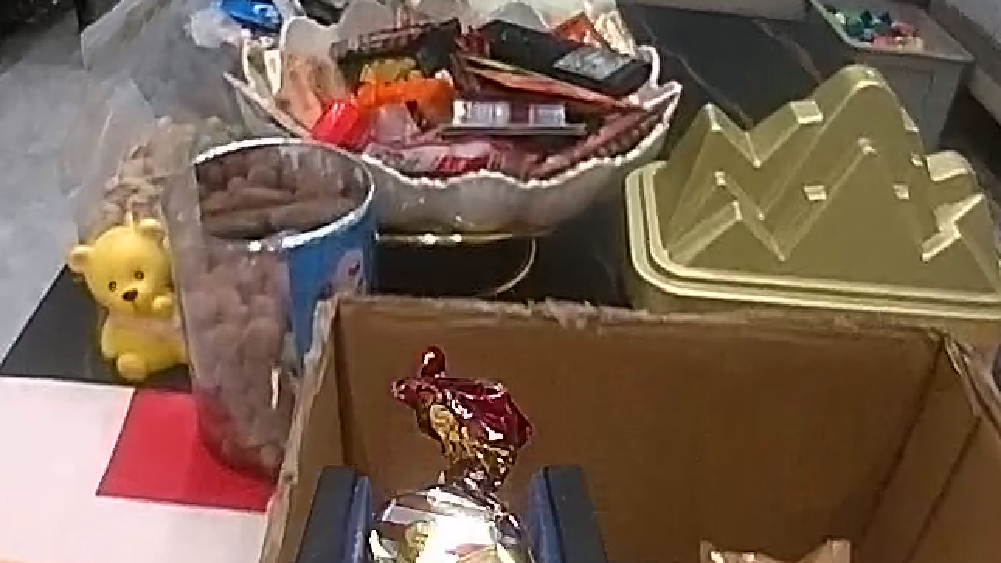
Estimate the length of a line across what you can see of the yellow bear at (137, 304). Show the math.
Physical span ≈ 8.5 cm
Edges: (109, 229), (162, 370)
Apparent span = √((162 − 109)² + (370 − 229)²) = 151 px
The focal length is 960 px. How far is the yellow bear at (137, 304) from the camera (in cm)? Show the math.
Depth = focal length × physical span ÷ apparent span = 960 × 8.5 ÷ 151 = 54.0 cm
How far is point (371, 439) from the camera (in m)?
0.356
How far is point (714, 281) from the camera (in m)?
0.432
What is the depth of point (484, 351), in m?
0.332
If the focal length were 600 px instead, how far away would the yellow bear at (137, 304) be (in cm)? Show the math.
Depth = focal length × physical span ÷ apparent span = 600 × 8.5 ÷ 151 = 33.8 cm
